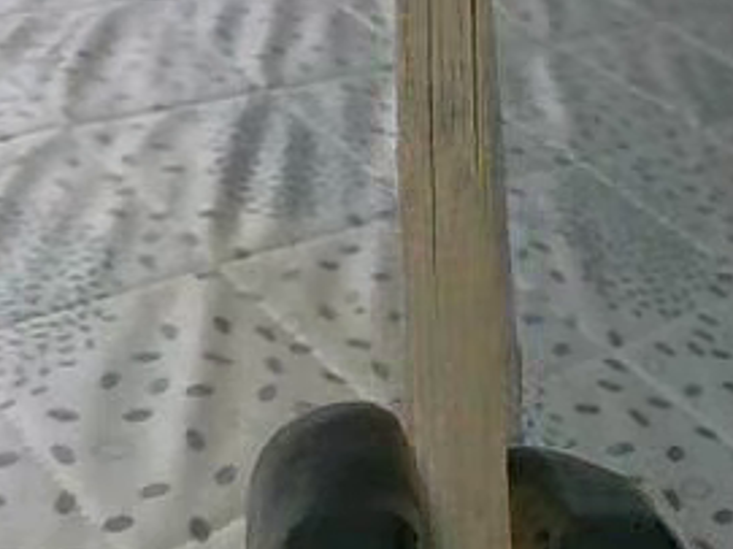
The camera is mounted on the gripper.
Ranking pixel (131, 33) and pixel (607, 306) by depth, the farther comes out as pixel (131, 33).
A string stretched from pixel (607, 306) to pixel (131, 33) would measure 25.9 cm.
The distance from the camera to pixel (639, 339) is 41.4 cm.
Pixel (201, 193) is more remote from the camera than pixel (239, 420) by 9.7 cm.
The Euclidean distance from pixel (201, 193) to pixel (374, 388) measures 11.9 cm.
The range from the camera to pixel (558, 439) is 35.7 cm.
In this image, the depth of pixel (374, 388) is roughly 35.9 cm.
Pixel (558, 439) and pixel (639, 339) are 7.6 cm apart.
